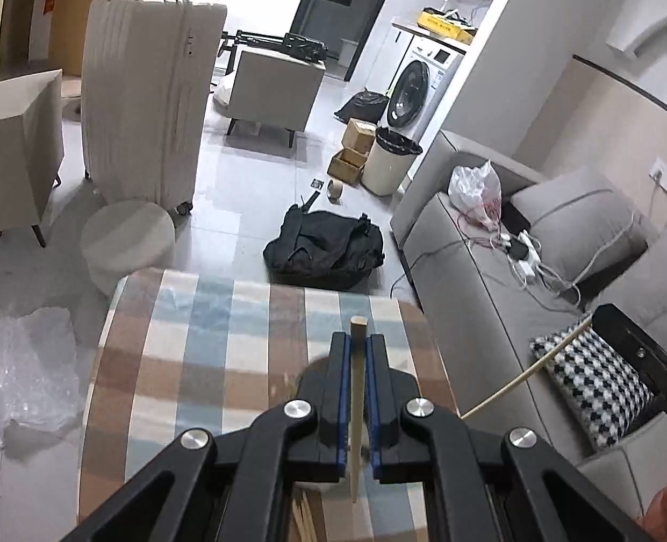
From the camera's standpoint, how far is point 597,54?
3.315ft

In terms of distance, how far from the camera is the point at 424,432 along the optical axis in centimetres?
7.1

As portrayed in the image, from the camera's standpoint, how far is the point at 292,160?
1.633 m

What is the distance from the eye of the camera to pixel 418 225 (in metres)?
1.193

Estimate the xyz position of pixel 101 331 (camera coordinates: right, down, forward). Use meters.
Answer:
(-0.623, 0.163, 0.715)

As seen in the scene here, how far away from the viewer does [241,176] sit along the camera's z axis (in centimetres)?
140.3

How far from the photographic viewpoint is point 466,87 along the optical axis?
1346 mm

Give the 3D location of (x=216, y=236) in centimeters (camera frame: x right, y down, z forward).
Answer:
(-41.1, -11.8, 111.0)

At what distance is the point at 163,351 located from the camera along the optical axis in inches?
16.88

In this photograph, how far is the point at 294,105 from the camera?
1.523 meters

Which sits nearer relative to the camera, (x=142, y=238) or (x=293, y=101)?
(x=142, y=238)

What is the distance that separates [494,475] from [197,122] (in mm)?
1035

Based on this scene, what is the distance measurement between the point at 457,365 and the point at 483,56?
1389 millimetres

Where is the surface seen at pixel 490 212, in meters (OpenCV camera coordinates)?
(0.534, -0.200, 1.028)

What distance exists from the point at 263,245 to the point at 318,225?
0.214 m

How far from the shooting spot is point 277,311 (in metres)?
0.549

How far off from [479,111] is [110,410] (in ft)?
5.962

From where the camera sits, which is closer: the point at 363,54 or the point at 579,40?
the point at 579,40

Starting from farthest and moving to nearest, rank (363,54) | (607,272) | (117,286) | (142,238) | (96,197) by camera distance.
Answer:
(363,54)
(96,197)
(607,272)
(142,238)
(117,286)

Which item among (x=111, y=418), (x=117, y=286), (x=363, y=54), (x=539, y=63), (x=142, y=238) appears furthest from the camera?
(x=363, y=54)

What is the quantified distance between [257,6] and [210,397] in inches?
106.21

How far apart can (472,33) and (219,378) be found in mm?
2177

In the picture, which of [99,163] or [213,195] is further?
[213,195]
